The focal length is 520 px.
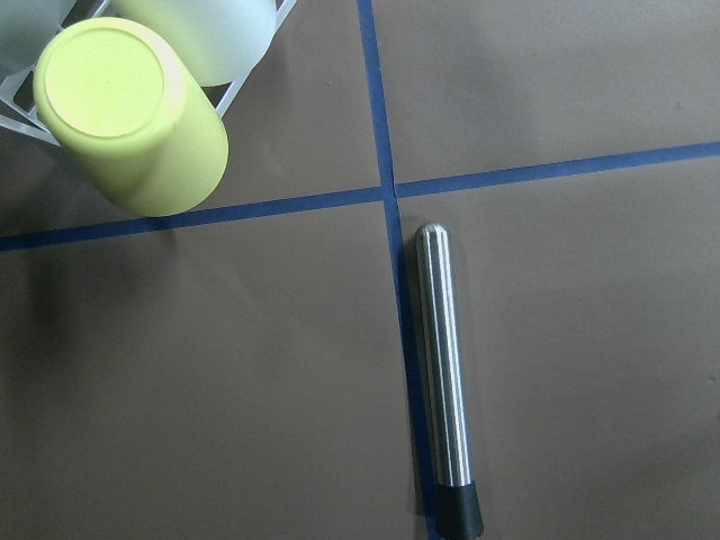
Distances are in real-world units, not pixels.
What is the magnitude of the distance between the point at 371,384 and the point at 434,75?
21.5 cm

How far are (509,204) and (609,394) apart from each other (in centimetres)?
14.8

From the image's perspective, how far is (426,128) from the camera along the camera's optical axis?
1.169ft

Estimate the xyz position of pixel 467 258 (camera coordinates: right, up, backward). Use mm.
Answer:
(73, 10, -359)

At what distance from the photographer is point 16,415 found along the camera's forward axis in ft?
1.178

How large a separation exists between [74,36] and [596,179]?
315 millimetres

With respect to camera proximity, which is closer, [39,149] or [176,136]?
[176,136]

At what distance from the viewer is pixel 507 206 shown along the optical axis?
35.8 centimetres

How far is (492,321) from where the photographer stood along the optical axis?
36.0 centimetres

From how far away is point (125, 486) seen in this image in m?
0.361

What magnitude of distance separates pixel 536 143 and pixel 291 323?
0.207 metres

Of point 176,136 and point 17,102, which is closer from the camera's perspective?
point 176,136

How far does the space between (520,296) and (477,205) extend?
69 millimetres

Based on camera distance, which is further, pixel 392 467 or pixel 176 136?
pixel 392 467

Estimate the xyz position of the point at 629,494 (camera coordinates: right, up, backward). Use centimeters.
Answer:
(18.7, -15.4, -36.2)

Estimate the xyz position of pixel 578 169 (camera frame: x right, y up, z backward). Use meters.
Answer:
(0.149, 0.071, -0.357)

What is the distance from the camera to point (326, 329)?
0.359 meters

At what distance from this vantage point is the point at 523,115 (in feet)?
1.169

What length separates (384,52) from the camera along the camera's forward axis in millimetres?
355

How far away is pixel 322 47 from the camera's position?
0.355 meters

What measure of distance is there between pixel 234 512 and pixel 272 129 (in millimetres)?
264
